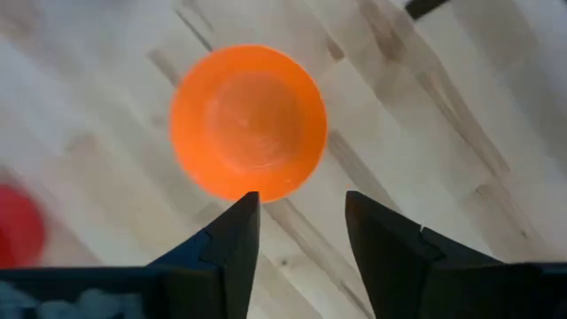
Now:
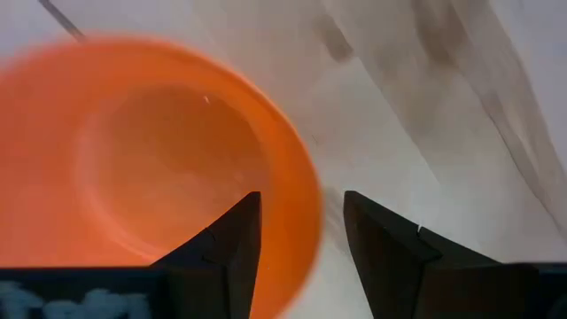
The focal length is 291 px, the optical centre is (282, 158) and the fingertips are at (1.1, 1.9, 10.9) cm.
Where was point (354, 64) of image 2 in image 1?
[345, 62]
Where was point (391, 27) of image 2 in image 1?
[363, 41]
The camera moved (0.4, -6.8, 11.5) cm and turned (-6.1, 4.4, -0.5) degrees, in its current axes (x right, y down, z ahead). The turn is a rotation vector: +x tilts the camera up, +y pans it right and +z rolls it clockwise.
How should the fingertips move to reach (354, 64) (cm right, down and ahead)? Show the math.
Same point in image 1: (345, 62)
Lens distortion: small
Without the rotation = (345, 62) rotated by (6.1, -4.4, 0.5) degrees = (325, 28)
Parallax in y = 28 - 64 = -36 px
Pixels from centre = 28 - 158 = -130 px
Depth = (focal length · move down - pixels from centre · move ahead) / parallax = (291 · (-6.8) - (-130) · 11.5) / (-36) = (-1978.8 - (-1495)) / (-36) = -483.8 / (-36) = 13.4 cm
Right of the camera = (x - centre x) · depth / focal length = (354 - 282) · 13.4 / 291 = 3.3 cm
Down from the camera = (y - centre y) · depth / focal length = (64 - 158) · 13.4 / 291 = -4.3 cm
From the fingertips = (right, down, depth) - fingertips = (3.3, -4.3, 13.4) - (1.1, 1.9, 10.9) = (2.2, -6.2, 2.5) cm
Is that point where the fingertips would close? no
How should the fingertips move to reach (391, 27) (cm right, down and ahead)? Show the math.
Same point in image 1: (363, 41)
Lens distortion: small
Without the rotation = (363, 41) rotated by (6.1, -4.4, 0.5) degrees = (344, 7)
Parallax in x = 344 - 391 = -47 px
Pixels from centre = 344 - 282 = 62 px
Depth = (focal length · move right - pixels from centre · move ahead) / parallax = (291 · 0.4 - 62 · 11.5) / (-47) = (116.4 - 713) / (-47) = -596.6 / (-47) = 12.7 cm
Right of the camera = (x - centre x) · depth / focal length = (391 - 282) · 12.7 / 291 = 4.8 cm
Down from the camera = (y - centre y) · depth / focal length = (27 - 158) · 12.7 / 291 = -5.7 cm
From the fingertips = (right, down, depth) - fingertips = (4.8, -5.7, 12.7) - (1.1, 1.9, 10.9) = (3.7, -7.6, 1.8) cm
Is that point where the fingertips would close? no
